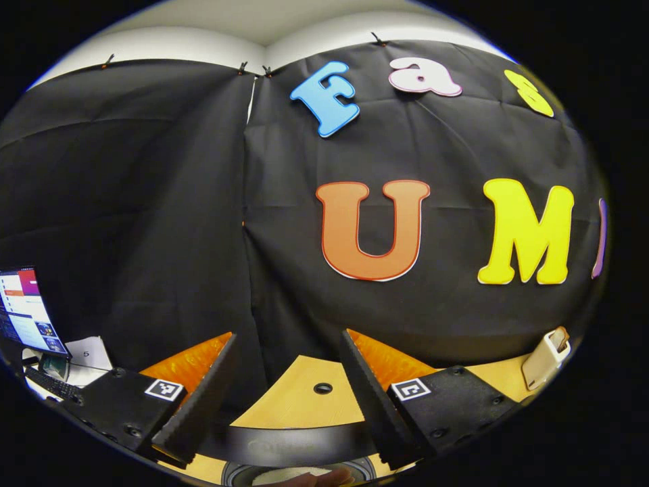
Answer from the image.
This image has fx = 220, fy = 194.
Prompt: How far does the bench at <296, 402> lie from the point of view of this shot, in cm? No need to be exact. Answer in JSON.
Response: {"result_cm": 42}

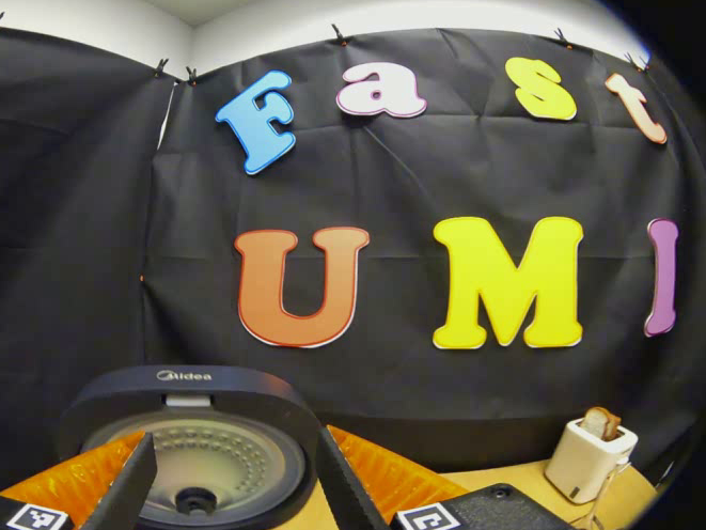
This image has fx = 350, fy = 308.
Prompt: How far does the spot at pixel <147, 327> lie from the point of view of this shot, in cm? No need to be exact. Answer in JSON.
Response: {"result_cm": 77}

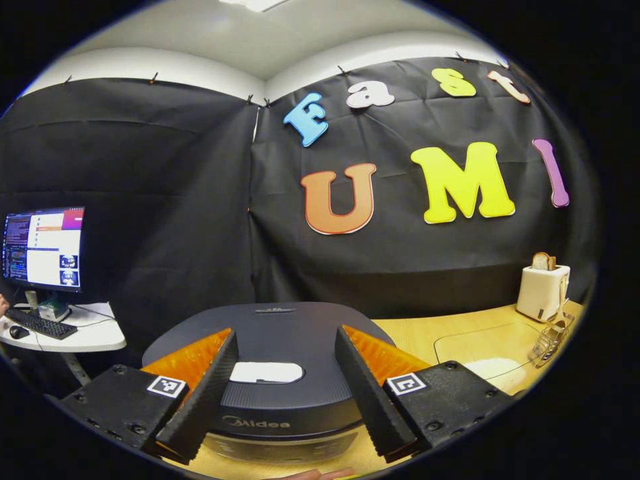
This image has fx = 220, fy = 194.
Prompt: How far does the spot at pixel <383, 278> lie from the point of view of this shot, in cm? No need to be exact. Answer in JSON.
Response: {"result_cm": 67}

